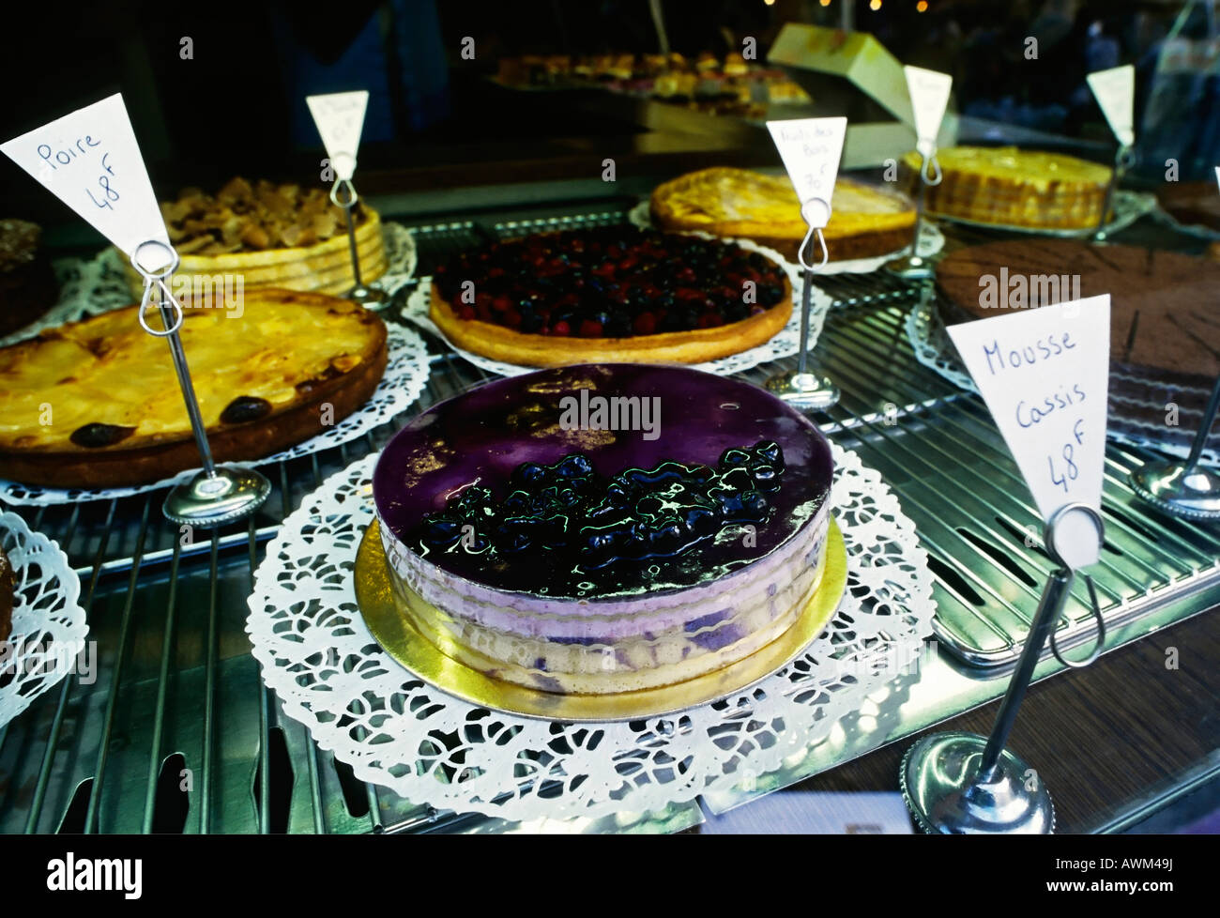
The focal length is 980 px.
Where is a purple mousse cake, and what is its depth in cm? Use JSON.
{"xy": [604, 525], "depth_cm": 44.2}
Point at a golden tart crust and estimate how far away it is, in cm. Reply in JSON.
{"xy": [609, 348], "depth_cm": 73.4}
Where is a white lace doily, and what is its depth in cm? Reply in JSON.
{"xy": [569, 754], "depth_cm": 42.1}
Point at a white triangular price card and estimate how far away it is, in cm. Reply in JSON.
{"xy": [1048, 403], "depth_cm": 34.7}
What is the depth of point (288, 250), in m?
0.882
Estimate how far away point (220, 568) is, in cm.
55.2
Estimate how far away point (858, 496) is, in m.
0.571
